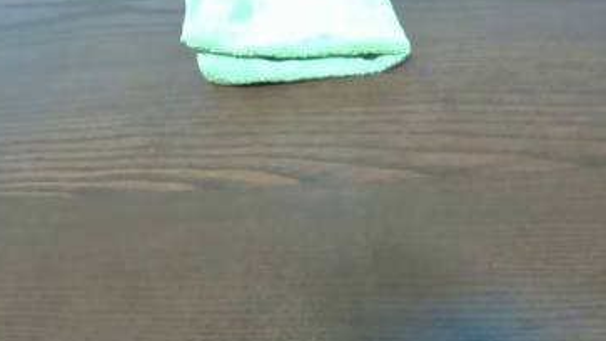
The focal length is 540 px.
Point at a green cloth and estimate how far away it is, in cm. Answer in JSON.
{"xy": [289, 15], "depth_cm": 37.6}
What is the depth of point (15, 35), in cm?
47.8
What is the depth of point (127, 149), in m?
0.351
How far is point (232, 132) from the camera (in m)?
0.353
